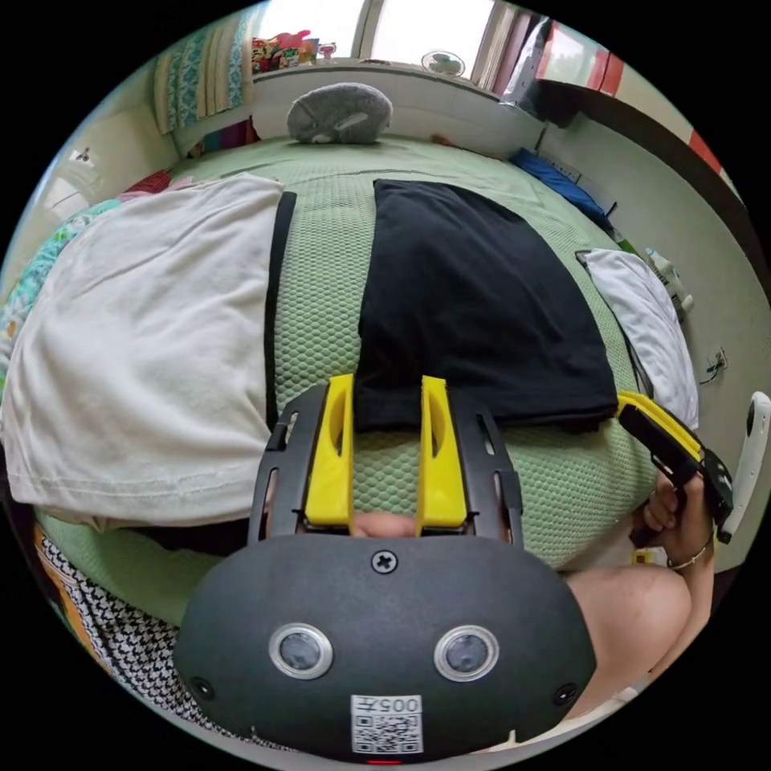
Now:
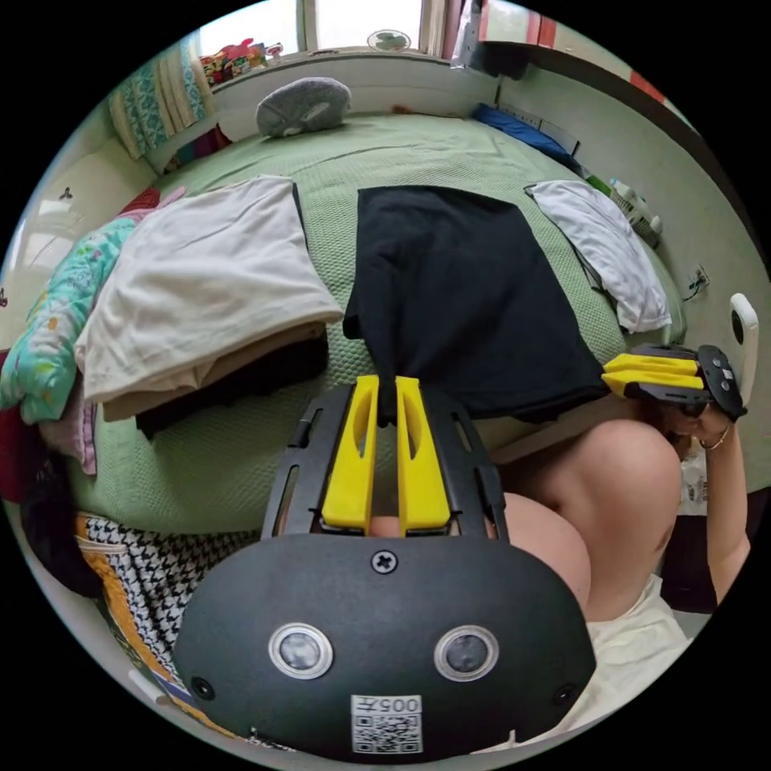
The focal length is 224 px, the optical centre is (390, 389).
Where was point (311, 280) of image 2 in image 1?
[236, 425]
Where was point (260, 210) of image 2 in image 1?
[209, 232]
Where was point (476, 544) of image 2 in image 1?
on the gripper
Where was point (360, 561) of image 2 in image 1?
on the gripper
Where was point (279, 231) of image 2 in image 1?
[221, 278]
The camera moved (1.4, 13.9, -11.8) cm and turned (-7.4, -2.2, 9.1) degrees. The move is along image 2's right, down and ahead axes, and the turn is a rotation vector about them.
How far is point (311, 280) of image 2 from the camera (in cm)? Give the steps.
Same point in image 1: (236, 425)
Lens distortion: too large to triangulate
Depth ≈ 22.5 cm
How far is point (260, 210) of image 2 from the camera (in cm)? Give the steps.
Same point in image 1: (209, 232)
Lens distortion: too large to triangulate
Depth ≈ 24.2 cm
